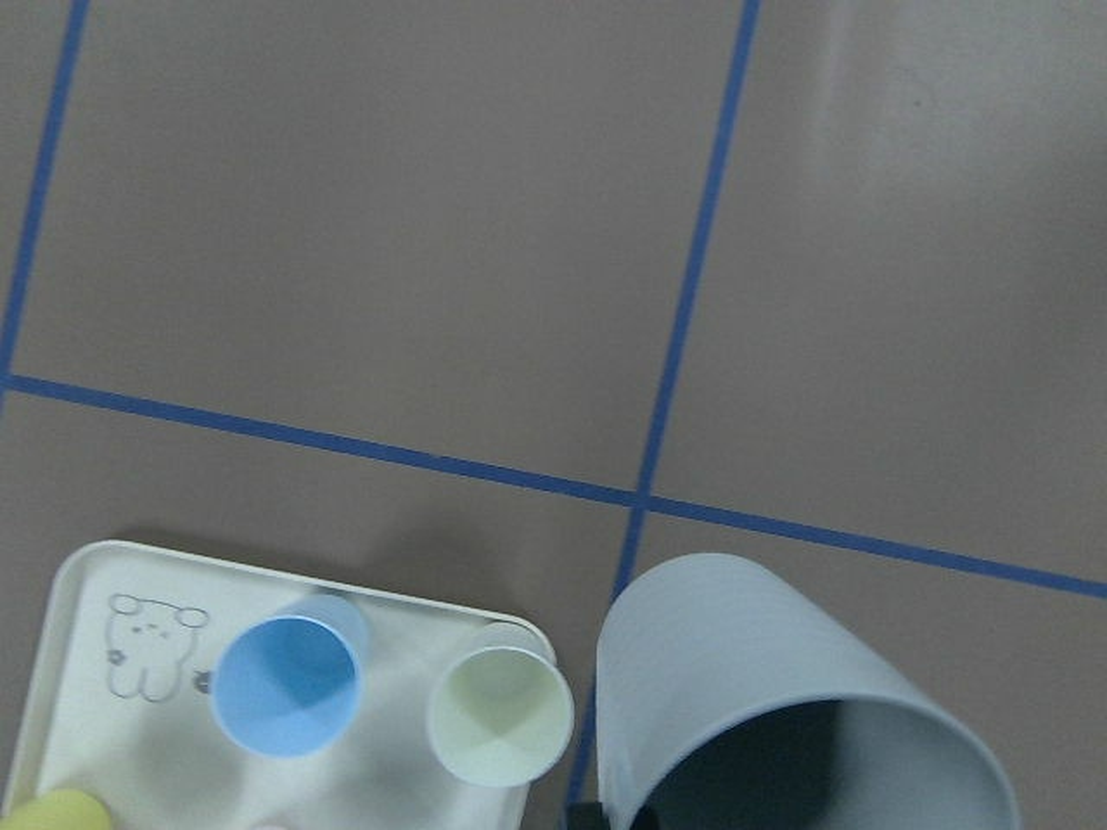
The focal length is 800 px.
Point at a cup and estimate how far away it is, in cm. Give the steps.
Position in the image: (286, 683)
Edges: (263, 622), (330, 741)
Span in the image = √((330 - 263)² + (741 - 622)²) = 137 px
True span ≈ 7.9 cm
Distance = focal length × true span / span in the image = 800 × 7.9 / 137 = 46.1 cm
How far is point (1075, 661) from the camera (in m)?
0.51
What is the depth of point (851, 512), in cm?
50.4
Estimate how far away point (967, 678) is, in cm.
50.7
